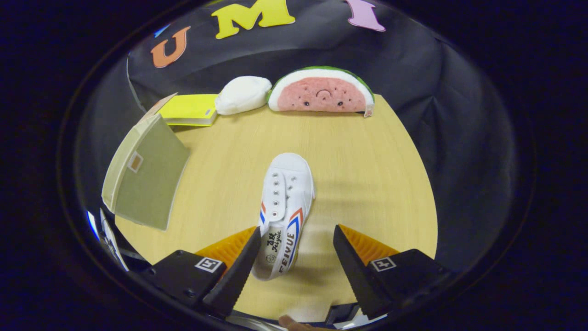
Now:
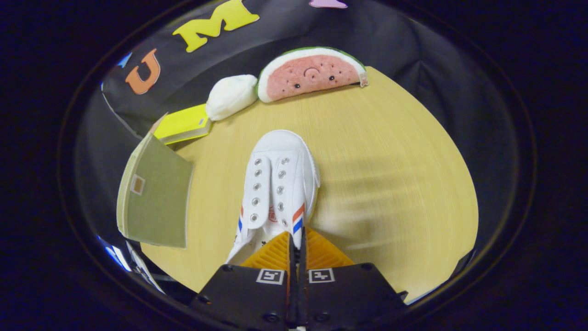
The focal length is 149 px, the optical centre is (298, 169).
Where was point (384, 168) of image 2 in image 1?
[360, 194]
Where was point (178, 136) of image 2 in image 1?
[182, 120]
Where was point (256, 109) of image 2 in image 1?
[262, 113]
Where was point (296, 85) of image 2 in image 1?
[305, 103]
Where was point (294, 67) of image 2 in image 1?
[310, 85]
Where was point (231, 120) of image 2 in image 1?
[236, 118]
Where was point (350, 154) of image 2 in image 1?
[335, 176]
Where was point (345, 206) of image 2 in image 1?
[319, 219]
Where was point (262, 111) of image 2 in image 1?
[268, 117]
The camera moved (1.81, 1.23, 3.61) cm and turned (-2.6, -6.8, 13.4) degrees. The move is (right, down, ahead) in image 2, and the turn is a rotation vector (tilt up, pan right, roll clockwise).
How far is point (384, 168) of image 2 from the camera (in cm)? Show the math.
Match in image 1: (360, 194)
Lens distortion: too large to triangulate
Depth ≈ 20.5 cm
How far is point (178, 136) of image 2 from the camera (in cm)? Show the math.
Match in image 1: (182, 120)
Lens distortion: too large to triangulate
Depth ≈ 35.3 cm
